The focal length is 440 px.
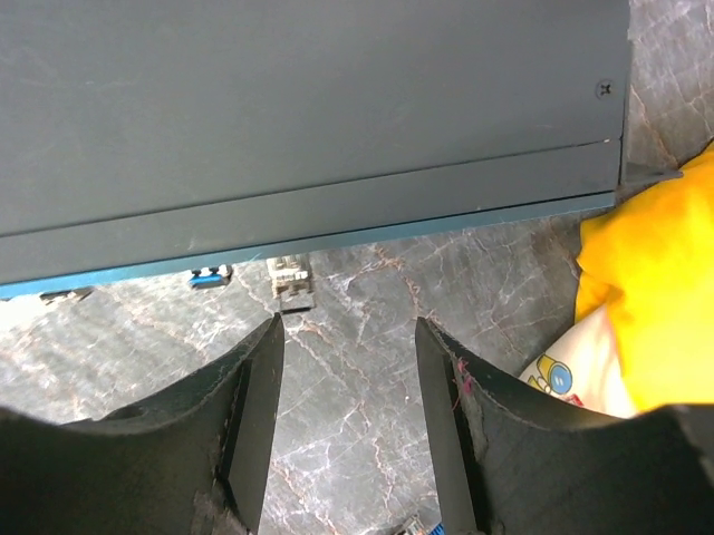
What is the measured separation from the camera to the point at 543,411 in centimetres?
7.1

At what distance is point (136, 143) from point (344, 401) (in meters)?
0.148

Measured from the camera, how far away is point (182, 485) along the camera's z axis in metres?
0.061

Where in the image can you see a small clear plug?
(290, 279)

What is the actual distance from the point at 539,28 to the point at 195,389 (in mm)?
125

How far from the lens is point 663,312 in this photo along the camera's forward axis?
147 millimetres

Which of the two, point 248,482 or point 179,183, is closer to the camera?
point 248,482

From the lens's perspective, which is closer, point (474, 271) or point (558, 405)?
point (558, 405)

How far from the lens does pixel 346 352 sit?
0.205 m

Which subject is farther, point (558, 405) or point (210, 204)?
point (210, 204)

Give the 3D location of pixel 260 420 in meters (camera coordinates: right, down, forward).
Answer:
(-0.024, 0.038, 0.109)

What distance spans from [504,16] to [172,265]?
122 mm

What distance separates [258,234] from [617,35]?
11.7 centimetres

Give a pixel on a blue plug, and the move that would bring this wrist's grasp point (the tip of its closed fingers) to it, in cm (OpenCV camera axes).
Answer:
(209, 274), offset (-4.8, -1.9, 0.1)

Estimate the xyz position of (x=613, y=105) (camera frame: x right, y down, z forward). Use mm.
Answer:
(75, -47, 125)

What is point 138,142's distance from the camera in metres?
0.126

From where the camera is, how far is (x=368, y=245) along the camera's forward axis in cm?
18.6

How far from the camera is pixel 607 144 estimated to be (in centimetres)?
12.9

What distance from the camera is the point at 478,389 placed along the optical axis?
0.280 feet
